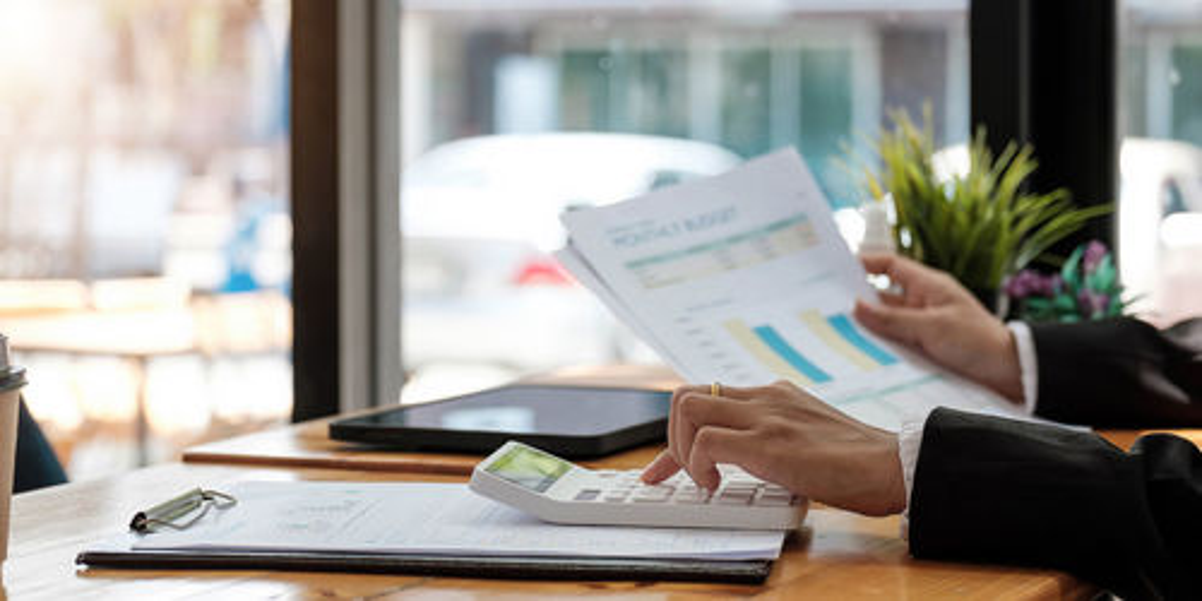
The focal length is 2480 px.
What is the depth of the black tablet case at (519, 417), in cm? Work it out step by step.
Edge pixels: (333, 421), (668, 421)
True size ≈ 20.8 cm
Size in pixels = 668 − 333 = 335 px
Depth = focal length × true size / size in pixels = 2480 × 20.8 / 335 = 154.0 cm
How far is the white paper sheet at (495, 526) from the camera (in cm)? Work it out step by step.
Edge pixels: (143, 534), (782, 547)
True size ≈ 31.6 cm
Size in pixels = √((782 − 143)² + (547 − 534)²) = 639 px
Depth = focal length × true size / size in pixels = 2480 × 31.6 / 639 = 122.6 cm
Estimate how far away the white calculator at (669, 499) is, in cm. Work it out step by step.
Edge pixels: (470, 476), (807, 512)
True size ≈ 17.1 cm
Size in pixels = √((807 − 470)² + (512 − 476)²) = 339 px
Depth = focal length × true size / size in pixels = 2480 × 17.1 / 339 = 125.1 cm
